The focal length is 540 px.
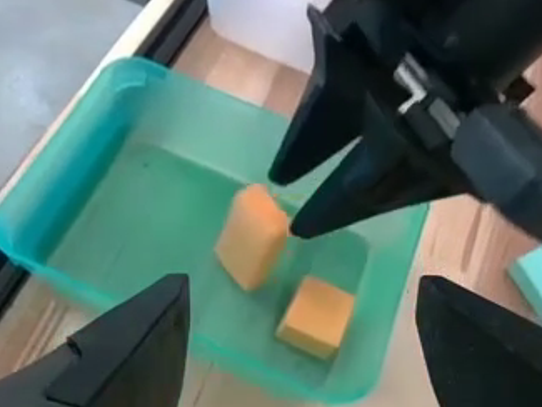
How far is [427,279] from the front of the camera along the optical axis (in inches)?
4.11

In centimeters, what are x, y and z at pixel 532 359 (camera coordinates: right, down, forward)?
(3.4, 2.0, 7.1)

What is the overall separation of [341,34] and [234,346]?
16.9 cm

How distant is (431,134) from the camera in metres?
0.191

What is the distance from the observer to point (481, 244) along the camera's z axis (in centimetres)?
34.3

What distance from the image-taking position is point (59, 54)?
1.454 metres

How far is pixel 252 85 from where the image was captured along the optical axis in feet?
1.237

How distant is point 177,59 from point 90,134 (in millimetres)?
109

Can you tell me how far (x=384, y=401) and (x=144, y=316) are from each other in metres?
0.238

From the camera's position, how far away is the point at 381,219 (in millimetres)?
333

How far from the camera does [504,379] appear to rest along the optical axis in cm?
7.6

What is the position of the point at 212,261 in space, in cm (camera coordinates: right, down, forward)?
(-3.4, 3.3, 31.3)

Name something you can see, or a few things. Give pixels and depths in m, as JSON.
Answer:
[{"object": "green tray", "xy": [87, 189], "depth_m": 0.315}]

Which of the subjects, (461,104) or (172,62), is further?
(172,62)

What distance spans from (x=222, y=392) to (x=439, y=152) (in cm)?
16.8

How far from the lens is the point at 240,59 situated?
1.269 feet

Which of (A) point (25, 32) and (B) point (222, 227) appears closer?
(B) point (222, 227)

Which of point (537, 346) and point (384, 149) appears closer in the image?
point (537, 346)
